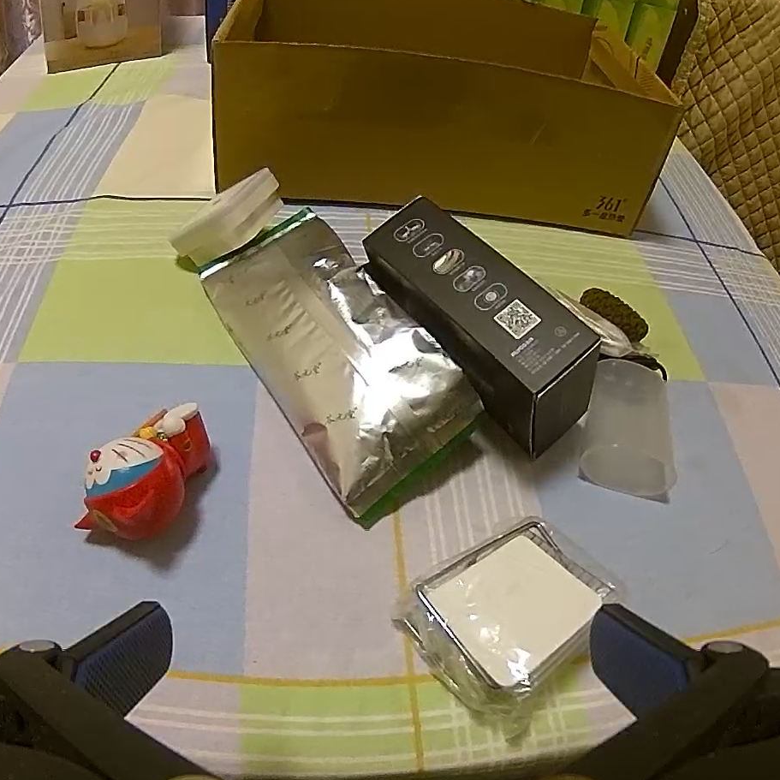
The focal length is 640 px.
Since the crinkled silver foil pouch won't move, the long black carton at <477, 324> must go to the left in the image to meet it.
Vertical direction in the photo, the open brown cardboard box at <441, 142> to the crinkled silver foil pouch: down.
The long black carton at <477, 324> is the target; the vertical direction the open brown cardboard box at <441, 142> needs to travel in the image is down.
